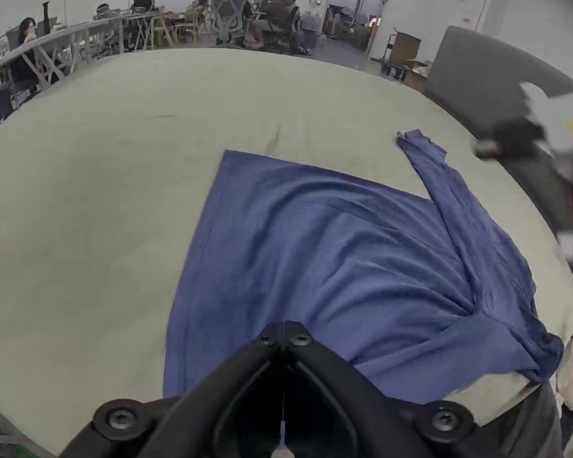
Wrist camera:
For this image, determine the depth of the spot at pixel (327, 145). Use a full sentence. The camera sees the spot at pixel (327, 145) at a depth of 41.6 cm.
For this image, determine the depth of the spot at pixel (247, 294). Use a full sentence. The camera sees the spot at pixel (247, 294) at a depth of 21.0 cm.
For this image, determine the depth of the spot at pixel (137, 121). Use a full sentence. The camera sees the spot at pixel (137, 121) at a depth of 37.9 cm.
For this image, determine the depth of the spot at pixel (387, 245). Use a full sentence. The camera sees the spot at pixel (387, 245) at a depth of 28.1 cm.
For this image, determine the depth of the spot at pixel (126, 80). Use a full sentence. The camera sees the spot at pixel (126, 80) at a depth of 54.6 cm.
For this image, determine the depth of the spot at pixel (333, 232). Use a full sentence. The camera sees the spot at pixel (333, 232) at a depth of 27.9 cm.
